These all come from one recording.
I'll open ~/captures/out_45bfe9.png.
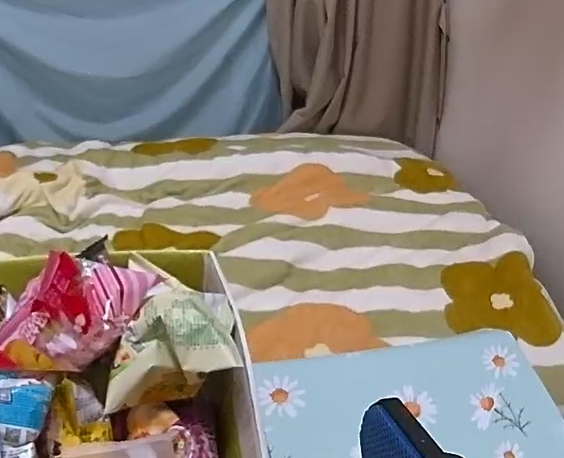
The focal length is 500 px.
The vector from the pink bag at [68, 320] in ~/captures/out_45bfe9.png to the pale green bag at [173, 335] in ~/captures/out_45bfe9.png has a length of 3 in.
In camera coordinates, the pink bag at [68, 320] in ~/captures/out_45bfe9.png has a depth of 12 in.
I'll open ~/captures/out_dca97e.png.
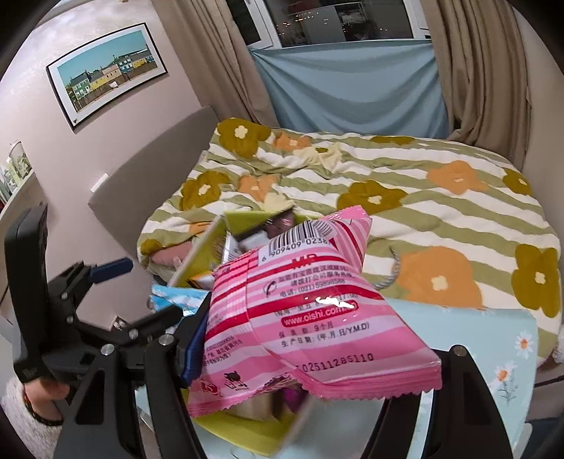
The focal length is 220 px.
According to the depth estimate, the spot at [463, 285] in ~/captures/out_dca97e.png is 16 in from the camera.
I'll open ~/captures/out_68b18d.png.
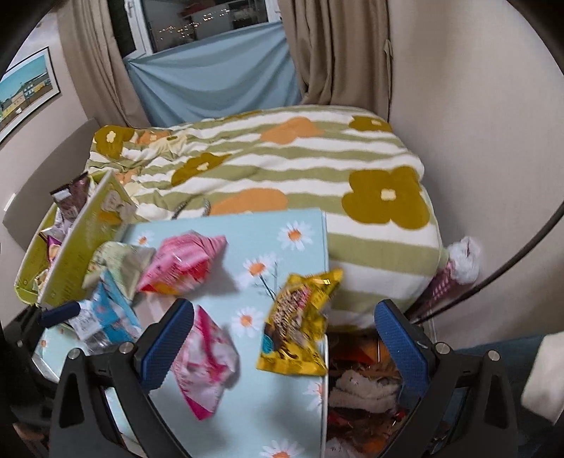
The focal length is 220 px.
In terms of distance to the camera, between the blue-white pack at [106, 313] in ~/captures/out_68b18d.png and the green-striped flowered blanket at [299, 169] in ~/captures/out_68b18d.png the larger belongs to the green-striped flowered blanket.
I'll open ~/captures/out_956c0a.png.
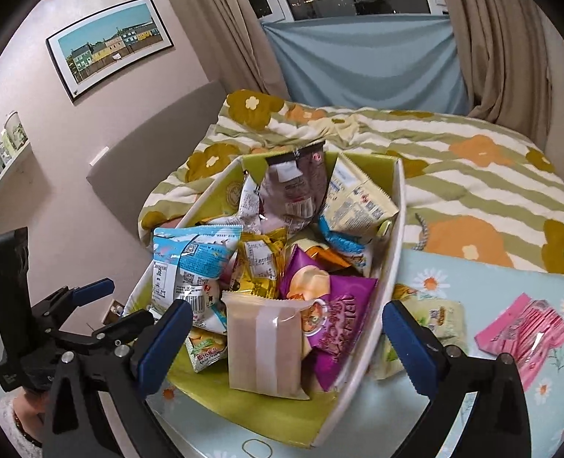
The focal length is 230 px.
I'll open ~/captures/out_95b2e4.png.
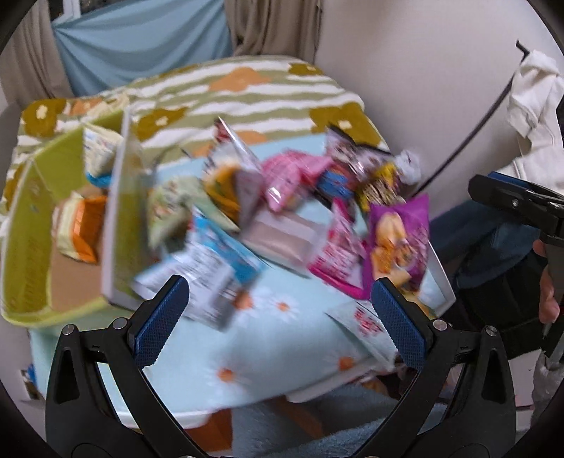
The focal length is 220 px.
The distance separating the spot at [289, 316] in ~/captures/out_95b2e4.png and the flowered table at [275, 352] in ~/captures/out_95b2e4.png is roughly 2 in.
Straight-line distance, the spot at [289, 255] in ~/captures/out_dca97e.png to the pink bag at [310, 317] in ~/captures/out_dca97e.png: 1 in.
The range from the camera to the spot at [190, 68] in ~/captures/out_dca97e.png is 42 in.
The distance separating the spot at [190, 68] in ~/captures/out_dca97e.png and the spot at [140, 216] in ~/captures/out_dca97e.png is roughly 43 in.
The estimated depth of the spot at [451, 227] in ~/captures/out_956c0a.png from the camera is 18 in.
